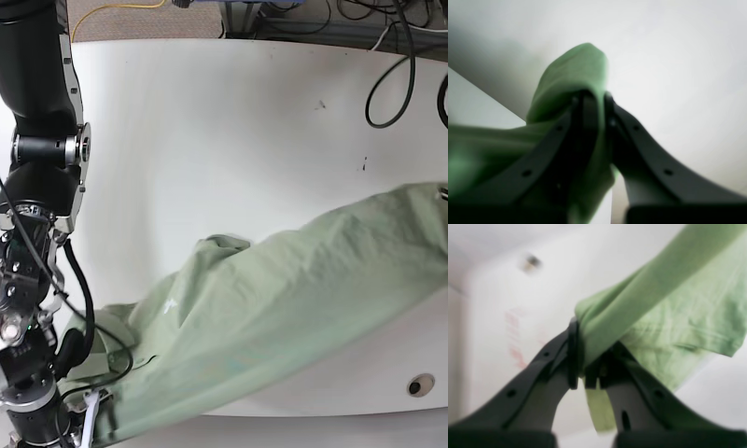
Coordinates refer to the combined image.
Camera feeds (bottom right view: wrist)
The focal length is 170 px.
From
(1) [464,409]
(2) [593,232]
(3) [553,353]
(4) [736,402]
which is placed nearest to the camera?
(3) [553,353]

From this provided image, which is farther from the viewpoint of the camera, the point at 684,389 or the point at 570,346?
the point at 684,389

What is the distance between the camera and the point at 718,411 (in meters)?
0.25

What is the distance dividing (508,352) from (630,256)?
1.240 ft

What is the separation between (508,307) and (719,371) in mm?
502

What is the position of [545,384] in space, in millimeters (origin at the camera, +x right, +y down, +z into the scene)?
(-23, 22, 73)

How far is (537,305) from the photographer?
438 millimetres

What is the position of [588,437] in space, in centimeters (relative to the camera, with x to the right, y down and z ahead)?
(-1.5, 17.4, 28.8)

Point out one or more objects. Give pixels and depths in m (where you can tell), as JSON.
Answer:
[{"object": "t-shirt", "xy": [665, 302]}, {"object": "table", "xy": [490, 302], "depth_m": 0.493}]

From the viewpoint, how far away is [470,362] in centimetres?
41.3

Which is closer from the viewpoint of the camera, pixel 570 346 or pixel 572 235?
pixel 570 346

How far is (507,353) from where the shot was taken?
0.40 metres

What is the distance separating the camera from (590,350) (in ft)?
0.31

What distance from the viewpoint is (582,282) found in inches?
16.86

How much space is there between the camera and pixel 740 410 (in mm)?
248

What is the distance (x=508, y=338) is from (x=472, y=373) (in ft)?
0.40

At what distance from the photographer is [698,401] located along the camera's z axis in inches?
10.48

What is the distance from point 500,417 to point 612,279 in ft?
1.31
